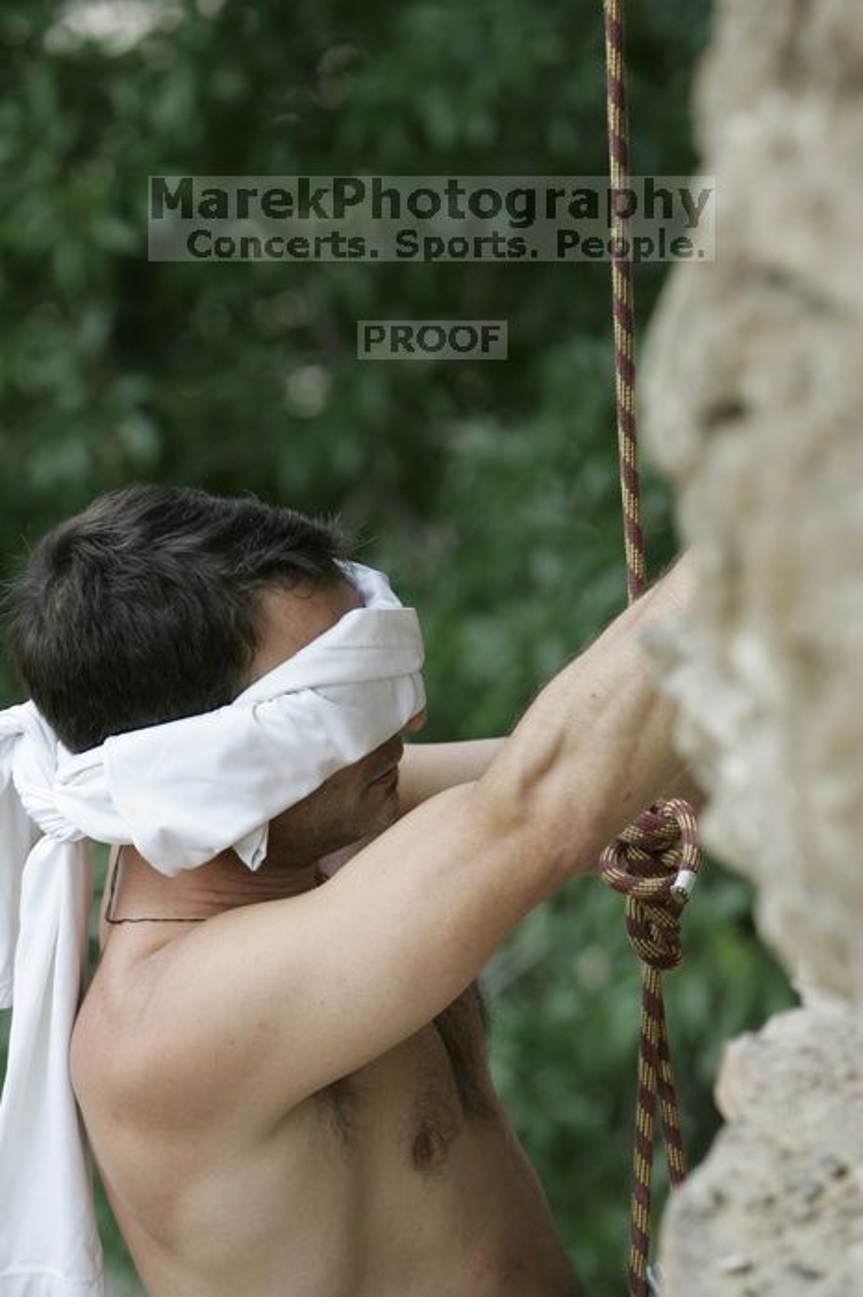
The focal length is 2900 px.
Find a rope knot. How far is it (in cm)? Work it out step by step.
Location: (654, 879)
Edges: (650, 966), (660, 803)
Span in pixels = sqrt((660 - 650)^2 + (966 - 803)^2) = 163 px
Actual span: about 10.0 cm
Depth = focal length * actual span / span in pixels = 2900 * 10.0 / 163 = 177.9 cm
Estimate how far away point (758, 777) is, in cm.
118.8
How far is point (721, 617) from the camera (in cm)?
118.5
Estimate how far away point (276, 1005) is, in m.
1.658
